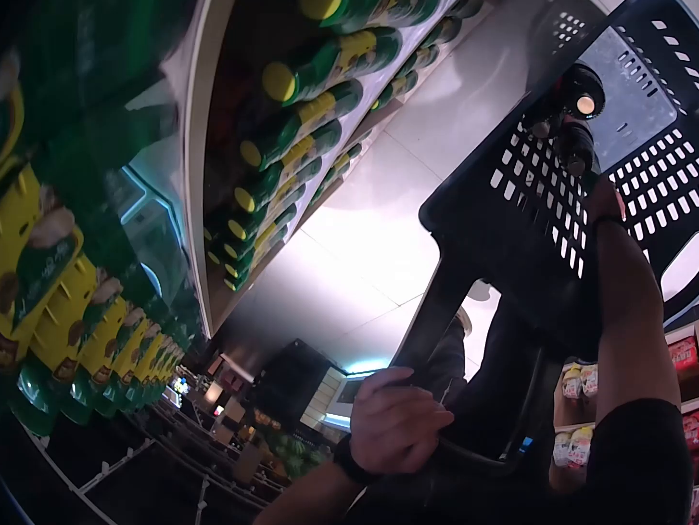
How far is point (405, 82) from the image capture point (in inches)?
24.55

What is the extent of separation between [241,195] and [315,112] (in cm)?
15.4

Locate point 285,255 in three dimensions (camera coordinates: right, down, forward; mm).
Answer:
(-451, -48, 2065)

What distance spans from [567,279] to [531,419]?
0.25m

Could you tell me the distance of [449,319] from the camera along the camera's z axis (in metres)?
0.32

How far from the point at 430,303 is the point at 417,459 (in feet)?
0.57

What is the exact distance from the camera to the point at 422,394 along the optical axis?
0.26 metres

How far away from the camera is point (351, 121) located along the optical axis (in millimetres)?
484

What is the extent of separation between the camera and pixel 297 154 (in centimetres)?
43.3

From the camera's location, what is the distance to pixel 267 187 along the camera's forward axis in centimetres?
40.4

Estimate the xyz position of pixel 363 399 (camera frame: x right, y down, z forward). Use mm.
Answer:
(10, 135, 275)

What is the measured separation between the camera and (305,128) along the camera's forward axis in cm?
35.9

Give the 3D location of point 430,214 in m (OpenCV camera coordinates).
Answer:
(0.096, -0.058, 0.344)

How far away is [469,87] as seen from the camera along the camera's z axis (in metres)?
0.71

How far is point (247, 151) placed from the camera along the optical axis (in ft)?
1.08
